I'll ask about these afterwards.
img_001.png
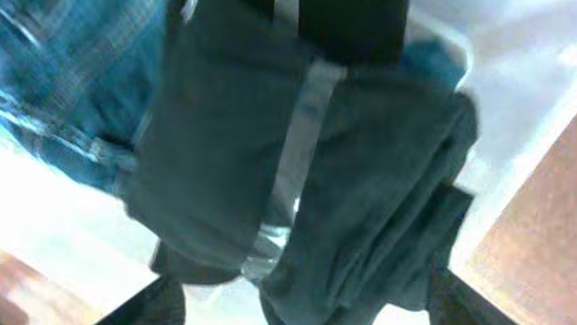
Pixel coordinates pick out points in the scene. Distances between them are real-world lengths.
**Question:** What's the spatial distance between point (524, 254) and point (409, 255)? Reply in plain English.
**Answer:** I get 0.201 m.

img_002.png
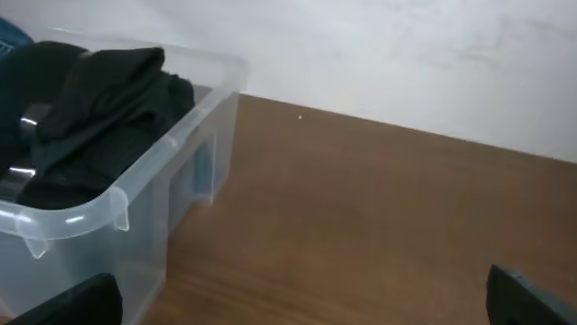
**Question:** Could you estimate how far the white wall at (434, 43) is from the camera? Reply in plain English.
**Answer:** About 0.540 m from the camera.

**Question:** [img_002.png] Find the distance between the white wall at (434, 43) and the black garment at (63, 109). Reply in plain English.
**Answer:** 0.509 m

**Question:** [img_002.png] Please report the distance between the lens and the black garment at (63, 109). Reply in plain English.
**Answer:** 0.220 m, roughly.

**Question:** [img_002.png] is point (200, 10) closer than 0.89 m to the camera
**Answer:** yes

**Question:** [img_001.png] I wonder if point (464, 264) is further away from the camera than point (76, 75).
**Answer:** yes

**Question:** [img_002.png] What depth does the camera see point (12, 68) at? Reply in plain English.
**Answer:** 0.258 m.

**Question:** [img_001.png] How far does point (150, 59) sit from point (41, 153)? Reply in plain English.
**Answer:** Straight line: 0.091 m.

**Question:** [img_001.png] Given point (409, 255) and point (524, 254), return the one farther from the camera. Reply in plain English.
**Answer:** Probably point (524, 254).

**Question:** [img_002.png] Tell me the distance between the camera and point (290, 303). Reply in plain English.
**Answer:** About 0.287 m.

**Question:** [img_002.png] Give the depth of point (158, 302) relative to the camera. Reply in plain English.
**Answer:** Looks like 0.274 m.

